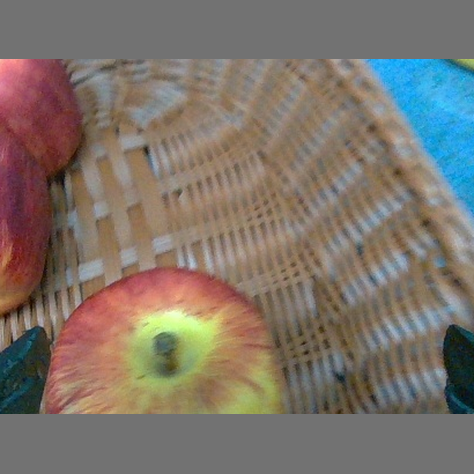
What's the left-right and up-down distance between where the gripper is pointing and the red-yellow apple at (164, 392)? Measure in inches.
Left 0.7 in, then down 1.0 in

